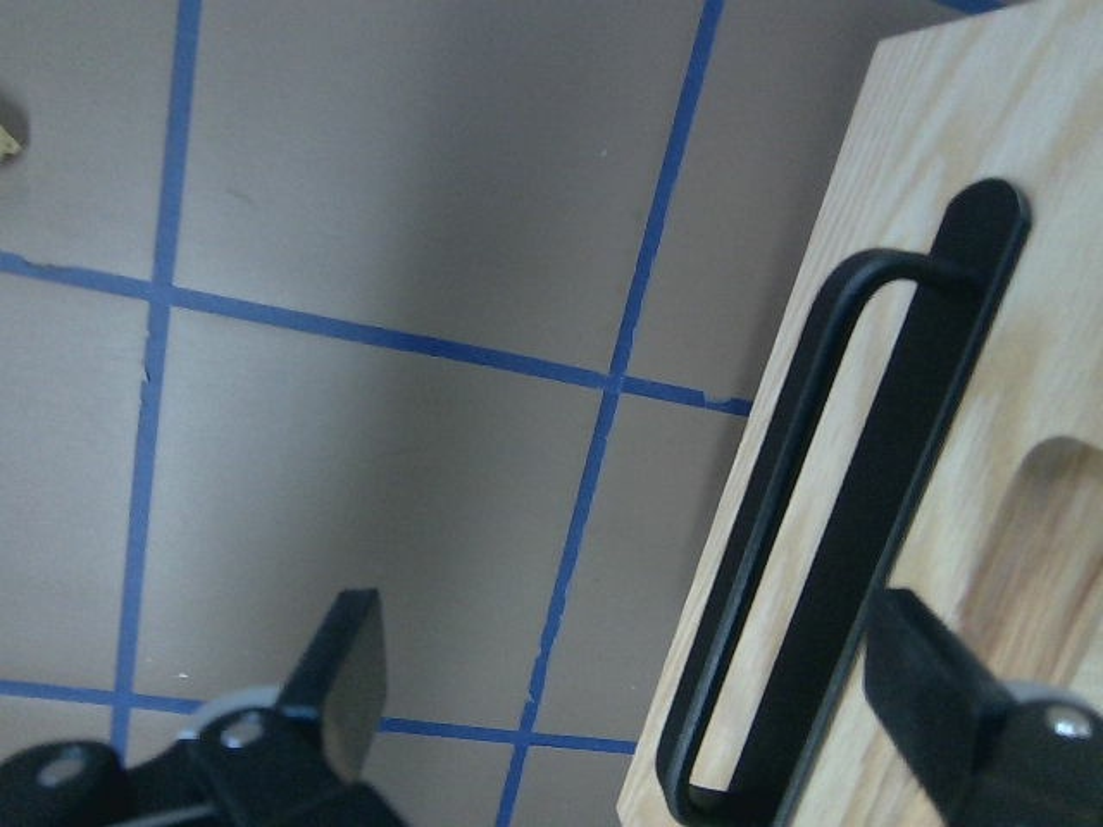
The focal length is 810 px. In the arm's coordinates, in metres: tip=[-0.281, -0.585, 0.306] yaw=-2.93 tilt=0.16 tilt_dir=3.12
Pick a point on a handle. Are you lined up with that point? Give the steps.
Handle: at (962, 276)
Spot straight below the gripper: (515, 356)
Gap right in the picture ≈ 0.110 m
Gap up in the picture ≈ 0.056 m
Picture right, in the arm's axes = (cos(yaw), sin(yaw)) = (cos(-2.93), sin(-2.93)) = (-0.978, -0.210)
Picture up, in the arm's axes = (-sin(yaw), cos(yaw)) = (0.210, -0.978)
Move = gap right × picture right + gap up × picture up = 0.110 × (-0.978, -0.210) + 0.056 × (0.210, -0.978) = (-0.096, -0.078) m
New position = tip + move = (-0.281, -0.585) + (-0.096, -0.078) = (-0.377, -0.663) m
Length of the move = √((-0.096)² + (-0.078)²) = 0.124 m
Lined up (within 0.02 m)? 0.124 ≥ 0.02, so no
